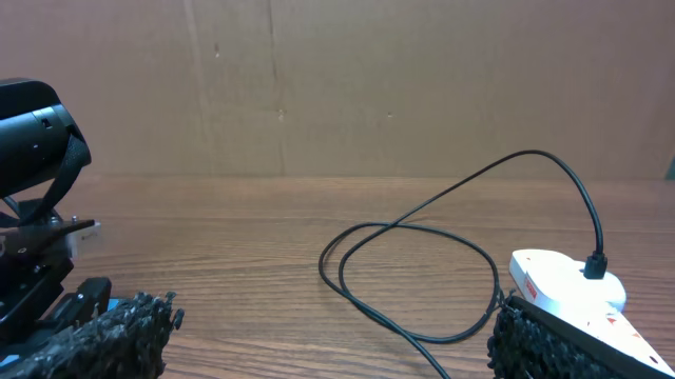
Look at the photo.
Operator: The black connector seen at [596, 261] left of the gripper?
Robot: No.
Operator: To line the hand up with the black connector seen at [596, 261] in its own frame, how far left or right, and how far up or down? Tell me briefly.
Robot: It's 0.230 metres right and 0.112 metres down.
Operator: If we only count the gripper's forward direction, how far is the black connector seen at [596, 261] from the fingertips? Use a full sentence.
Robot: Projected onto the approach axis, the distance from the fingertips to the black connector seen at [596, 261] comes to 0.175 metres.
